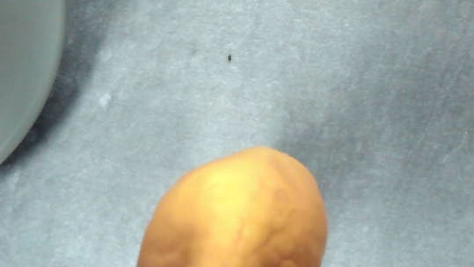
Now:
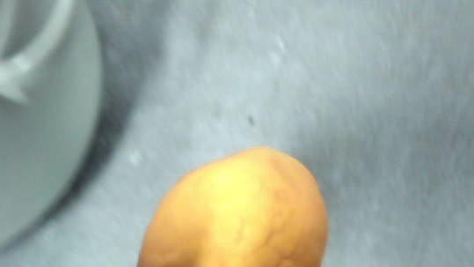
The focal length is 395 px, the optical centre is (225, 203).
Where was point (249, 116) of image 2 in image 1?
[228, 54]
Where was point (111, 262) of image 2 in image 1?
[81, 211]
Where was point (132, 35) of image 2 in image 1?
out of view
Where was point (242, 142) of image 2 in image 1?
[220, 81]
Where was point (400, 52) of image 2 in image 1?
out of view
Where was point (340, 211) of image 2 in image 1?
[323, 155]
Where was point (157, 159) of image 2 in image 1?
[129, 101]
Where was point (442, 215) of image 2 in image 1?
[428, 158]
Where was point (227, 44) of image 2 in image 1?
out of view
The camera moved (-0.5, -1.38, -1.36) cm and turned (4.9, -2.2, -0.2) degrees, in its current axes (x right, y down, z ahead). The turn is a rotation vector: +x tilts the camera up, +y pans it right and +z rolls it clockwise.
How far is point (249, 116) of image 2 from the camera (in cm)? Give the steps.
In image 1: (228, 54)
Lens distortion: small
Without the rotation = (228, 54) rotated by (-4.9, 2.2, 0.2) degrees = (243, 91)
Shift in y = 91 - 116 = -25 px
Pixels from centre = 91 - 203 = -112 px
Depth = (focal length * move down - pixels from centre * move ahead) / shift = (395 * (-1.38) - (-112) * (-1.36)) / (-25) = (-545.1 - 152.32) / (-25) = -697.42 / (-25) = 27.9 cm
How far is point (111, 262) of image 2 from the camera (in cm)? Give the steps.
In image 1: (81, 211)
Lens distortion: small
Without the rotation = (81, 211) rotated by (-4.9, 2.2, 0.2) degrees = (97, 244)
Shift in y = 244 - 262 = -18 px
Pixels from centre = 244 - 203 = 41 px
Depth = (focal length * move down - pixels from centre * move ahead) / shift = (395 * (-1.38) - 41 * (-1.36)) / (-18) = (-545.1 - (-55.76)) / (-18) = -489.34 / (-18) = 27.2 cm
